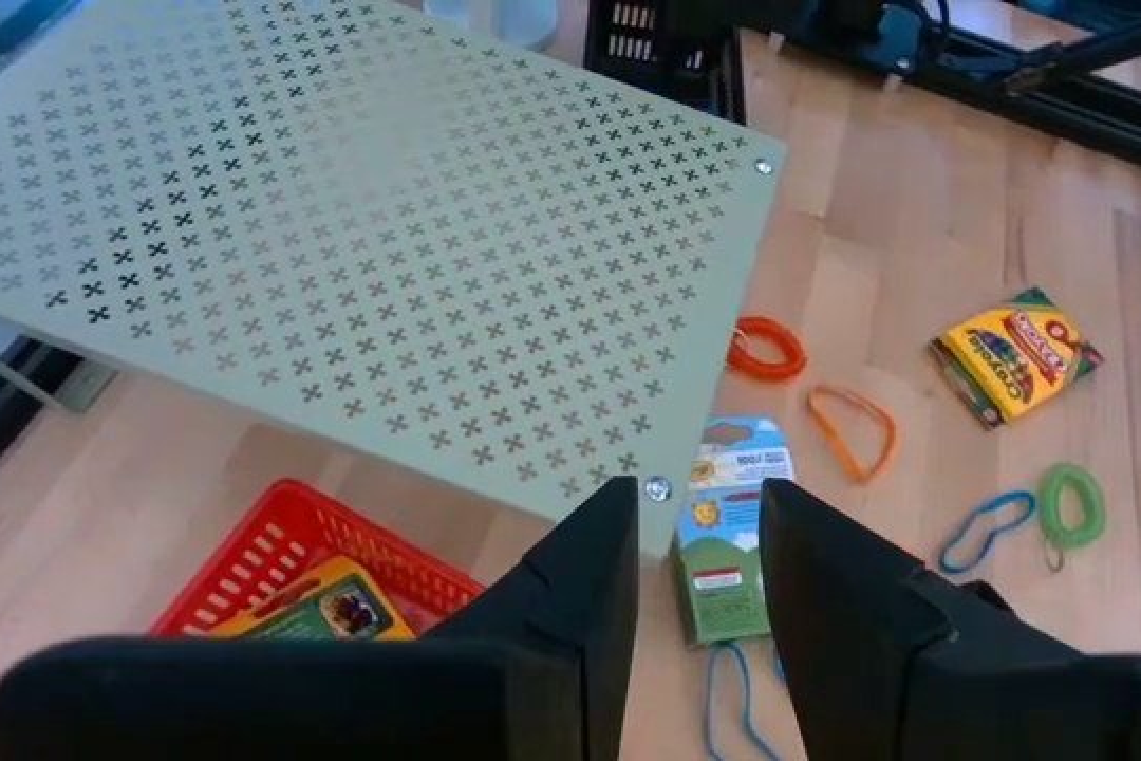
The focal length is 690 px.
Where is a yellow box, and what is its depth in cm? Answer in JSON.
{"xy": [1015, 351], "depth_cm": 45.6}
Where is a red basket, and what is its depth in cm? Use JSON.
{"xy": [296, 529], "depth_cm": 32.1}
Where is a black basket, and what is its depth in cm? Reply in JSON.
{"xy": [630, 51], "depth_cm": 53.5}
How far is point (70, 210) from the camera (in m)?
0.255
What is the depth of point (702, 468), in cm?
36.6
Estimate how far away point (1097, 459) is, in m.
0.443
